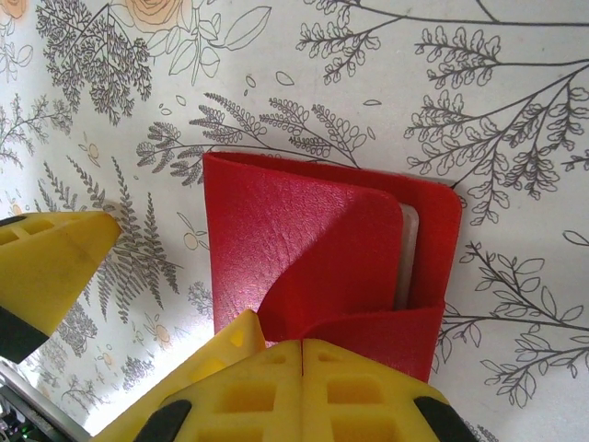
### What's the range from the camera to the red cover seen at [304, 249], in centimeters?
~10.5 cm

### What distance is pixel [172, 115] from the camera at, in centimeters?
~14.0 cm

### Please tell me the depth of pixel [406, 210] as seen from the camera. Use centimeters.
~9.3 cm

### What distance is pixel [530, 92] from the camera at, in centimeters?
~7.8 cm

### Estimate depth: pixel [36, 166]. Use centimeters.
~21.6 cm

